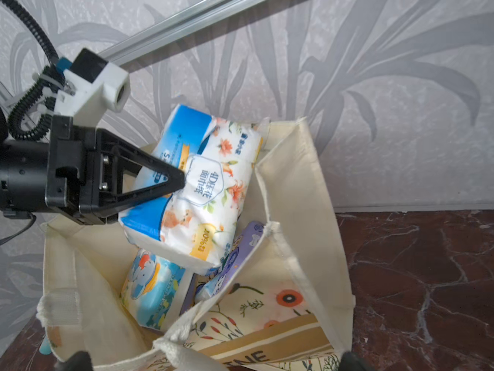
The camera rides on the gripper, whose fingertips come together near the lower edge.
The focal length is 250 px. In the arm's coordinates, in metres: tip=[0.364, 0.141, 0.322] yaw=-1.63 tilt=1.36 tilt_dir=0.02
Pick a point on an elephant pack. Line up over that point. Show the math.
Elephant pack: at (153, 292)
Spot straight below the gripper: below the image
Error right in the image ≈ -0.135 m
Error up in the image ≈ 0.148 m
Image right, in the arm's axes = (cos(yaw), sin(yaw)) = (cos(-1.63), sin(-1.63)) = (-0.059, -0.998)
Image up, in the arm's axes = (-sin(yaw), cos(yaw)) = (0.998, -0.059)
Move = error right · image right + error up · image up = -0.135 · (-0.059, -0.998) + 0.148 · (0.998, -0.059) = (0.156, 0.126) m
Target = tip + move = (0.364, 0.141) + (0.156, 0.126) = (0.520, 0.267) m
Length of the move = √(0.156² + 0.126²) = 0.201 m
Already lined up (within 0.02 m)? 0.201 ≥ 0.02, so no
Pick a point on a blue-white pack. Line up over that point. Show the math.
Blue-white pack: at (204, 188)
Spot straight below the gripper: below the image
Error right in the image ≈ -0.018 m
Error up in the image ≈ 0.150 m
Image right, in the arm's axes = (cos(yaw), sin(yaw)) = (cos(-1.63), sin(-1.63)) = (-0.059, -0.998)
Image up, in the arm's axes = (-sin(yaw), cos(yaw)) = (0.998, -0.059)
Move = error right · image right + error up · image up = -0.018 · (-0.059, -0.998) + 0.150 · (0.998, -0.059) = (0.151, 0.009) m
Target = tip + move = (0.364, 0.141) + (0.151, 0.009) = (0.515, 0.150) m
Length of the move = √(0.151² + 0.009²) = 0.151 m
Already lined up (within 0.02 m)? 0.151 ≥ 0.02, so no
